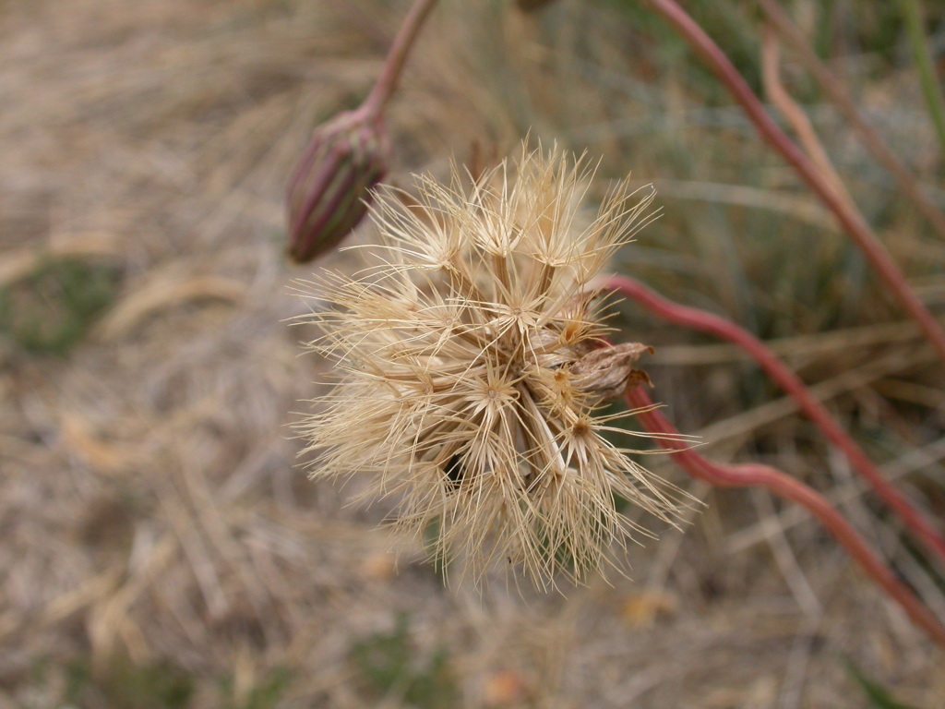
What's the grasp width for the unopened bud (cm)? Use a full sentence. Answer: The real-world width of the unopened bud is close to 0.7 centimeters.
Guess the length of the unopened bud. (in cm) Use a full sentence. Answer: Along its longest axis, the unopened bud measures 1.4 centimeters.
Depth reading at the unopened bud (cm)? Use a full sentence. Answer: The unopened bud sits 11.1 centimeters from the camera.
